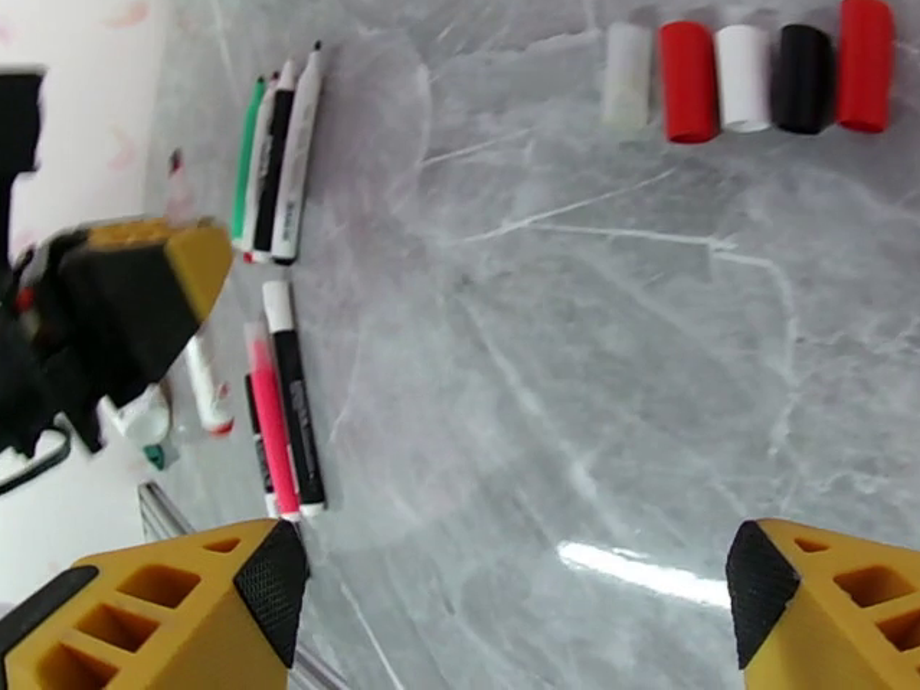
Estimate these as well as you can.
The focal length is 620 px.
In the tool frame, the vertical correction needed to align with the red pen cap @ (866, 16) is 3 in up.
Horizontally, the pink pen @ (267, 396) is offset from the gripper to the left.
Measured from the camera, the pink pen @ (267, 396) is 14 in away.
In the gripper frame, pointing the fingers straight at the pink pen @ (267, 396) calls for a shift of 6 in to the left and 6 in down.
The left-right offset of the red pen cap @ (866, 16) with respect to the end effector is 4 in to the right.
